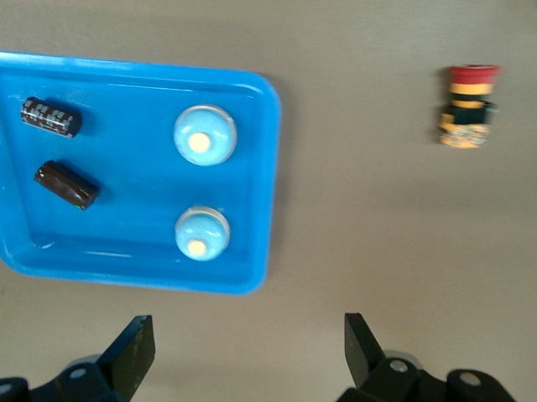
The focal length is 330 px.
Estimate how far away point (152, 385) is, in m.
0.537
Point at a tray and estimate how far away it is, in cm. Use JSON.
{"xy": [118, 242], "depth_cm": 42.2}
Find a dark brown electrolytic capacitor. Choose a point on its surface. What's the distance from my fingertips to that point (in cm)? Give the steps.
Where the fingertips would meet: at (249, 320), depth ≈ 16.4 cm
Dark brown electrolytic capacitor: at (53, 175), depth ≈ 36.0 cm
Forward = object depth - fingertip depth = 36.0 - 16.4 = 19.6 cm
Right of the fingertips ≈ -23.2 cm
Down from the fingertips ≈ -9.0 cm
Total distance = √(forward² + right² + down²) = √(19.6² + (-23.2)² + (-9.0)²) = 31.7 cm
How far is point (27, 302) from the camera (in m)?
0.474
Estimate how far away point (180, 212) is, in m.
0.400
